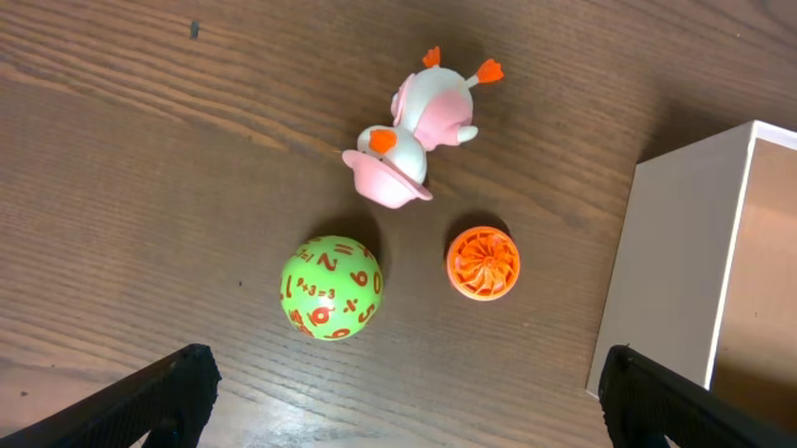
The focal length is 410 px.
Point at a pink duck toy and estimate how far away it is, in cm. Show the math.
Location: (432, 100)
Opposite edges: (368, 197), (469, 78)
Span in pixels = √((469 - 368)² + (197 - 78)²) = 156 px
Physical span ≈ 10.7 cm
Distance from the camera = focal length · physical span / span in pixels = 410 · 10.7 / 156 = 28.1 cm
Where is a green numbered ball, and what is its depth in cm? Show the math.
Location: (330, 288)
Opposite edges: (331, 237), (331, 339)
Span in pixels = 339 - 237 = 102 px
Physical span ≈ 6.1 cm
Distance from the camera = focal length · physical span / span in pixels = 410 · 6.1 / 102 = 24.5 cm
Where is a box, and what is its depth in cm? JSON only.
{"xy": [701, 310], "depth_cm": 21.9}
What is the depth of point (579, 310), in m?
0.310
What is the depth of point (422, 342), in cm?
29.7
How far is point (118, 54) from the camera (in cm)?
30.0
